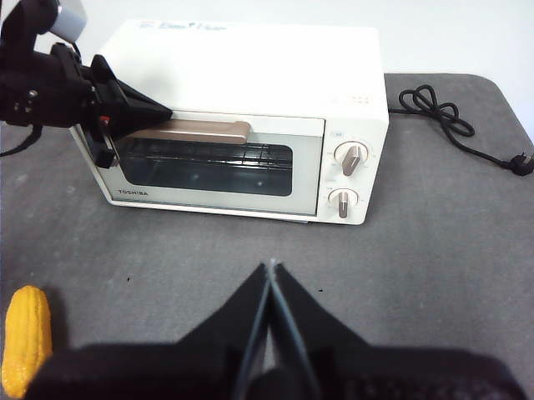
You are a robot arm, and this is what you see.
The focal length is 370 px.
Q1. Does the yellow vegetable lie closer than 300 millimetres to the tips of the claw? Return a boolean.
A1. false

